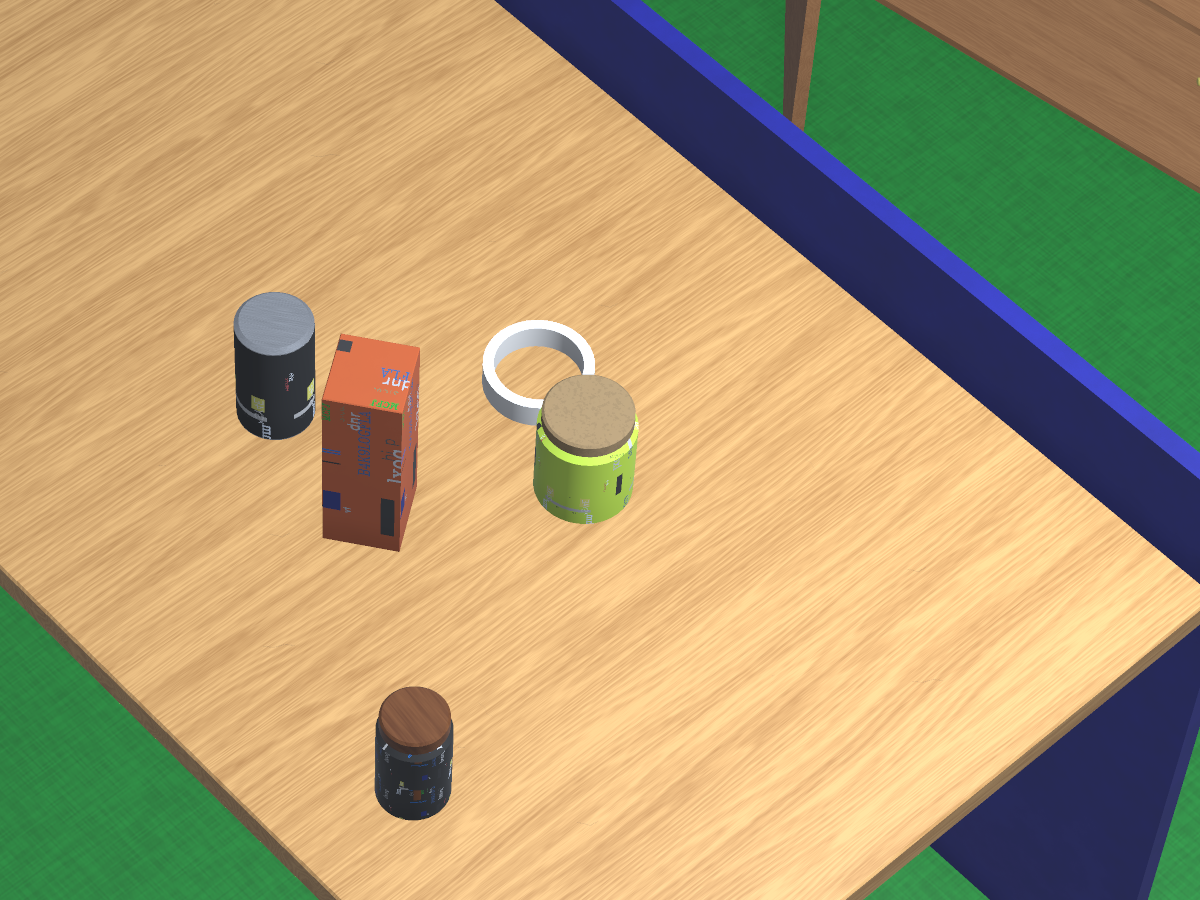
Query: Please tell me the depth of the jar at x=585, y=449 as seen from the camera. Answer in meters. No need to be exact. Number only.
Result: 3.3
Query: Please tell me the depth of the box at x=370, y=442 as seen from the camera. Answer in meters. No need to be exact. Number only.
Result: 3.3
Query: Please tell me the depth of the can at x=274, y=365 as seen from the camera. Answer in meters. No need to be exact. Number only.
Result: 3.4
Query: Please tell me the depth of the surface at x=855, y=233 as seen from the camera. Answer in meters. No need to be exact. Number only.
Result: 3.5
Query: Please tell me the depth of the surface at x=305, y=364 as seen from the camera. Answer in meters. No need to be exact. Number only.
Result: 3.4
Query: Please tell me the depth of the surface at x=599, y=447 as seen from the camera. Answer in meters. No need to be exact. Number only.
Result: 3.3
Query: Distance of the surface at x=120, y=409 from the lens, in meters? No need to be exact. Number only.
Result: 3.5
